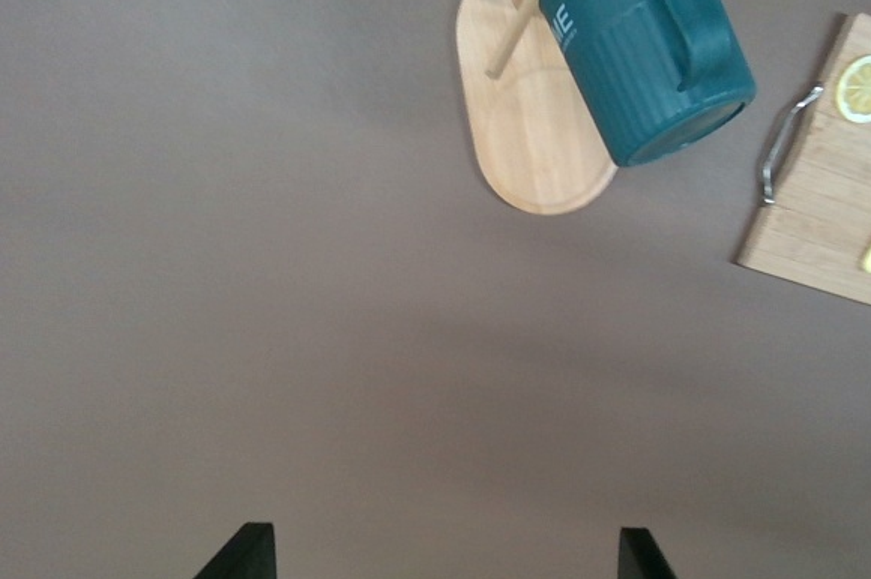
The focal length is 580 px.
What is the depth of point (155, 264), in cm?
54.1
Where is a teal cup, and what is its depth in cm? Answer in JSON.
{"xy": [649, 42], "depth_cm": 26.8}
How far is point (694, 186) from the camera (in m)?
0.57
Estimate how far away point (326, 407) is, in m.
0.61
